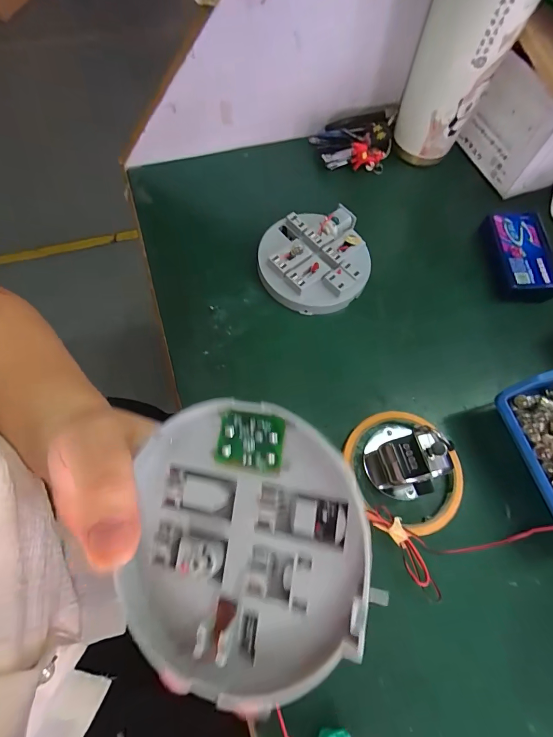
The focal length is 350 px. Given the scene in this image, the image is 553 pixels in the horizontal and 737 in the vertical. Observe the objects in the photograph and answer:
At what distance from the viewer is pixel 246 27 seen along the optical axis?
297mm

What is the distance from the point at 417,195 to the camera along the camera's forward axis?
0.42 m

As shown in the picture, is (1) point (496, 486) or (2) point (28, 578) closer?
(2) point (28, 578)

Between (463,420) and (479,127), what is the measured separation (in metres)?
0.33

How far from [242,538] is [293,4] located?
0.40 metres

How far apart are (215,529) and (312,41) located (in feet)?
1.37

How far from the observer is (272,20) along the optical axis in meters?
0.30

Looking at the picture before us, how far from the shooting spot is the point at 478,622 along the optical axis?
23.7 cm

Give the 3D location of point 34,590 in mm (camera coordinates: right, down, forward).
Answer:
(-141, 130, 207)

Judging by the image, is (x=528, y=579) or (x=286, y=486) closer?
(x=286, y=486)

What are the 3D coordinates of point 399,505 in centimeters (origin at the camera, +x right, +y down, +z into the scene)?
(9.3, 10.3, 26.7)

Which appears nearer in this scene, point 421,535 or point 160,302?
point 421,535

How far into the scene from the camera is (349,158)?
1.274 ft

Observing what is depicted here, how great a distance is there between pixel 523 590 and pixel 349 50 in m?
0.49

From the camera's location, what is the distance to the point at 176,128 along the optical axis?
1.167 feet

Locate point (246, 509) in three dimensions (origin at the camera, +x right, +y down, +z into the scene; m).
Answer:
(-0.012, 0.058, 0.147)

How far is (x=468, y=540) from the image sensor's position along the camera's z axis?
25.8 centimetres

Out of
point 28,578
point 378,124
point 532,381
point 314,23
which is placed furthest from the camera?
point 378,124

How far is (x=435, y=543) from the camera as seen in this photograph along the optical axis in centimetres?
25.4

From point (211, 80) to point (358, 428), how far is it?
0.34 m

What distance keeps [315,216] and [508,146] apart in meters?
0.22

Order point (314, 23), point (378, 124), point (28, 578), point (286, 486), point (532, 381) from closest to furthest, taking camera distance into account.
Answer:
1. point (286, 486)
2. point (28, 578)
3. point (532, 381)
4. point (314, 23)
5. point (378, 124)

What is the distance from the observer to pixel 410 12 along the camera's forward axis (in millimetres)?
330
